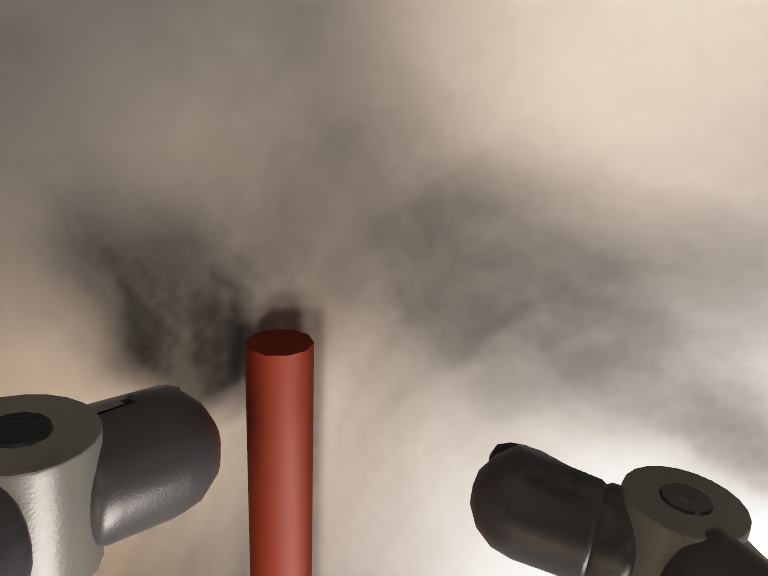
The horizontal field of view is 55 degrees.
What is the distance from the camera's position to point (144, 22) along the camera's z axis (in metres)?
0.136

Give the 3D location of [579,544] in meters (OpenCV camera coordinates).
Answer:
(0.033, 0.044, 0.125)

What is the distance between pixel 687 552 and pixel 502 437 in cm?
5.4

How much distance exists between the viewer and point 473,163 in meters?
0.144

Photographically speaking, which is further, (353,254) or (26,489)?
(353,254)

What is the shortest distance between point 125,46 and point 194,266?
0.145ft

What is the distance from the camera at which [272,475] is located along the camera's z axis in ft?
0.499

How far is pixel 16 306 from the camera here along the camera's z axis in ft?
0.507

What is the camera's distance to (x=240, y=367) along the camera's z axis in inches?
6.26

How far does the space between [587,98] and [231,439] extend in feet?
0.343

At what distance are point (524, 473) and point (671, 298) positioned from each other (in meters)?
0.052

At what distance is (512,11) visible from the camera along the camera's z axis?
135mm

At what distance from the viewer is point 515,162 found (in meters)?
0.144

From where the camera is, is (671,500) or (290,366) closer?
(671,500)

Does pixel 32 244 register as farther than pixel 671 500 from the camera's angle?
Yes

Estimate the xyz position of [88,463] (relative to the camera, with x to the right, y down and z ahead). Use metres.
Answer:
(-0.047, 0.028, 0.118)

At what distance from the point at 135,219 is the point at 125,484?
5.4 cm

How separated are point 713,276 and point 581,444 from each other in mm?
46

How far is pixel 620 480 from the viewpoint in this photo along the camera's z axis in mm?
168

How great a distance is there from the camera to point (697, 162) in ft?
0.473

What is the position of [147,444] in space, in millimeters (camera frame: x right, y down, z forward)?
(-41, 27, 127)
